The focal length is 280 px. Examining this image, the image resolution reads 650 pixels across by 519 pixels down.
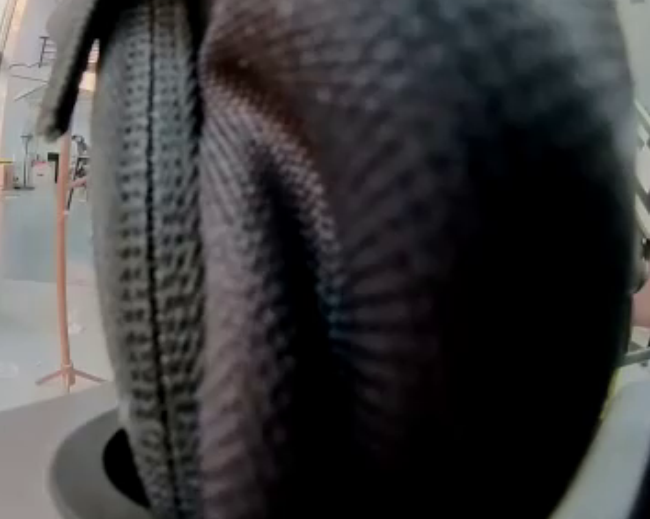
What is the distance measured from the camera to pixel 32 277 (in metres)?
0.99

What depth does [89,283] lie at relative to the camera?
3.960 feet

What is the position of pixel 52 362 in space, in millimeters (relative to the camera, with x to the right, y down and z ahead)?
(-1279, 569, 896)

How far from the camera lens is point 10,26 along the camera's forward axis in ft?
6.04

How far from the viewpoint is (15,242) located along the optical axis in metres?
1.24

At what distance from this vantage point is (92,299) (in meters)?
1.21

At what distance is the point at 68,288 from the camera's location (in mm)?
1111

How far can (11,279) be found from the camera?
90.8 cm

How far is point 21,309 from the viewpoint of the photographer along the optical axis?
0.94 metres

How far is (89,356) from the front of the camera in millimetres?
1061
